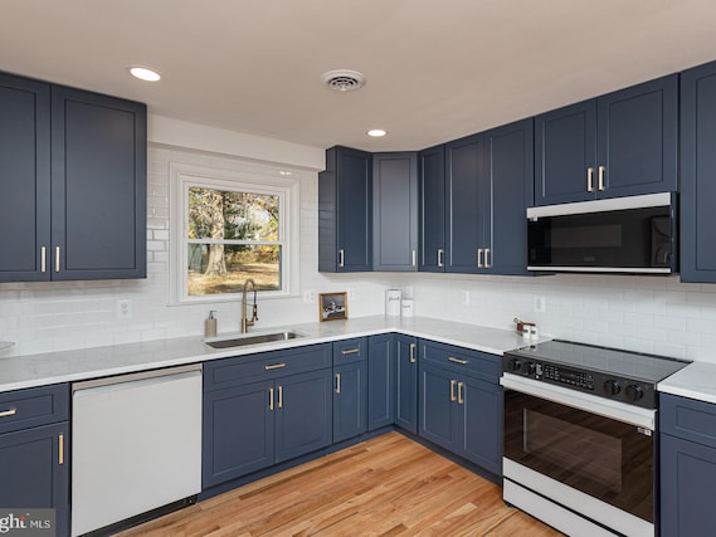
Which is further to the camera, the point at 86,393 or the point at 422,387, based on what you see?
the point at 422,387

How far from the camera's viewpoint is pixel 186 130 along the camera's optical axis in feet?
9.32

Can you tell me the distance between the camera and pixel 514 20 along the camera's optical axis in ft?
5.15

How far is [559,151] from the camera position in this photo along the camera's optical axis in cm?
251

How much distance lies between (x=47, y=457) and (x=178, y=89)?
1986 mm

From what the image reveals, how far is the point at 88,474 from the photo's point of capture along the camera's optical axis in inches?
83.4

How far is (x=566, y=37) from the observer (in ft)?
5.51

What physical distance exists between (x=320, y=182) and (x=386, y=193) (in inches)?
23.6

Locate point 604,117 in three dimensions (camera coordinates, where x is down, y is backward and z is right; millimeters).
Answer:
(-858, -2275, 1403)

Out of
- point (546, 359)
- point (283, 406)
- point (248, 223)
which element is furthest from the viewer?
point (248, 223)

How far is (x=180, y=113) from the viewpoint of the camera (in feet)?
8.82

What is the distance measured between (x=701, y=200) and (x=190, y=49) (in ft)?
8.24

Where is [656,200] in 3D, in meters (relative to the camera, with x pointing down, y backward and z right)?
(-0.35, -2.05, 1.54)

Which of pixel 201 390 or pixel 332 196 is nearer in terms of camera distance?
pixel 201 390

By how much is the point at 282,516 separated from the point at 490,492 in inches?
50.9

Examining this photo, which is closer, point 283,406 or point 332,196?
point 283,406

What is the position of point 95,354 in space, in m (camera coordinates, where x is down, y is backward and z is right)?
(0.51, -2.49, -1.56)

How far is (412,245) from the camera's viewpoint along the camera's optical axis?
3537 millimetres

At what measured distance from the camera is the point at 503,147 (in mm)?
2844

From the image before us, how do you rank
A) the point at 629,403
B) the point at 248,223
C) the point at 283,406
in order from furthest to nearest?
the point at 248,223 → the point at 283,406 → the point at 629,403

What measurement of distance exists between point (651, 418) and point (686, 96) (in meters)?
1.58

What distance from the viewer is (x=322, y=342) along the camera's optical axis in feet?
9.73

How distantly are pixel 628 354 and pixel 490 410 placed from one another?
2.94 feet
